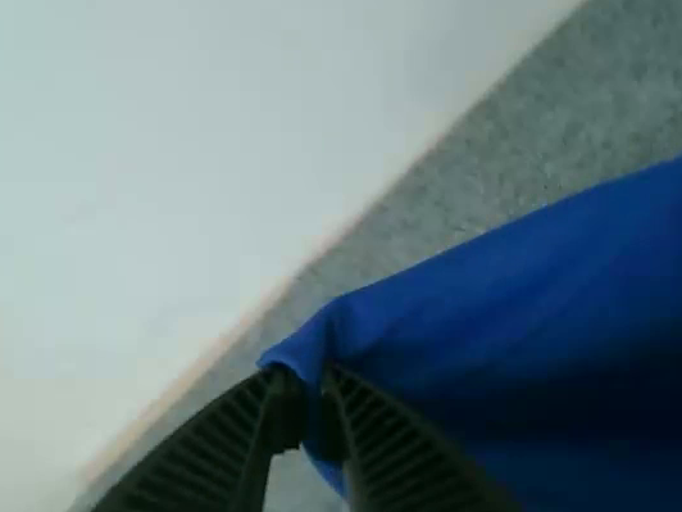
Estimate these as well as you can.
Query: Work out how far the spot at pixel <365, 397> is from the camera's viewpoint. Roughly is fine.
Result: 0.12 m.
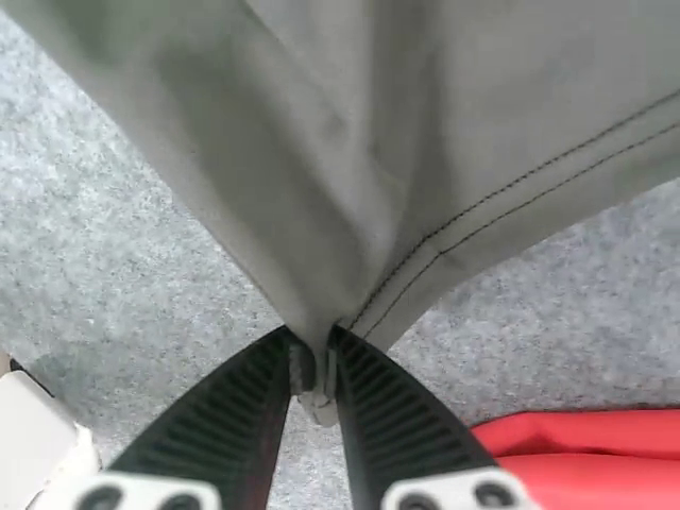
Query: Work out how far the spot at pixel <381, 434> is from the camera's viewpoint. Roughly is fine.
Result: 0.09 m.
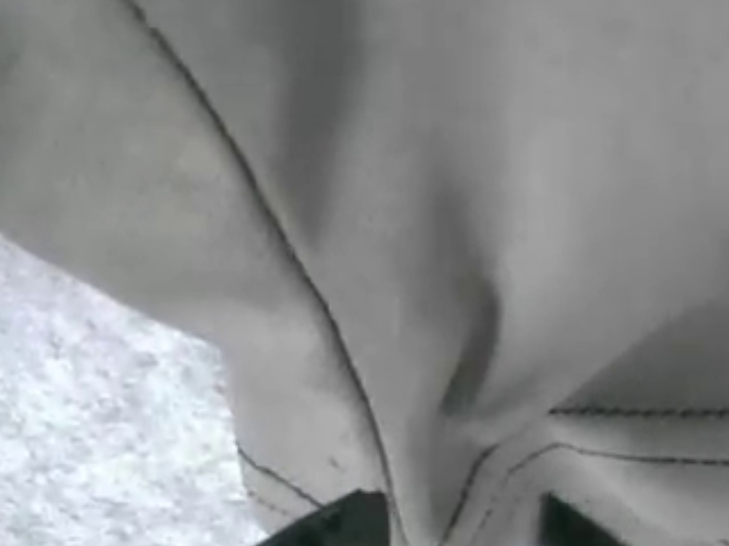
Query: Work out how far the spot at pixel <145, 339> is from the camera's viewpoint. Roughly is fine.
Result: 0.17 m.
